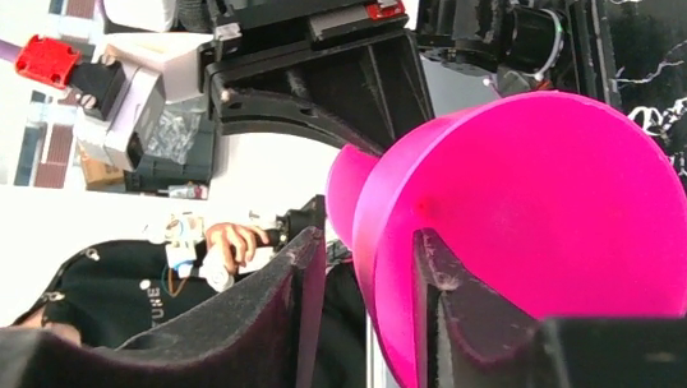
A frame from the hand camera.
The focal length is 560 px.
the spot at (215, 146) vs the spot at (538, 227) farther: The spot at (215, 146)
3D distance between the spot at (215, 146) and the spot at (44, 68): 2.15 m
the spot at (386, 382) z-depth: 0.86 m
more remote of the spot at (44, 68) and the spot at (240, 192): The spot at (240, 192)
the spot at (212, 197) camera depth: 2.28 m
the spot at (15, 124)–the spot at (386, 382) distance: 2.33 m
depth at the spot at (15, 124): 2.54 m
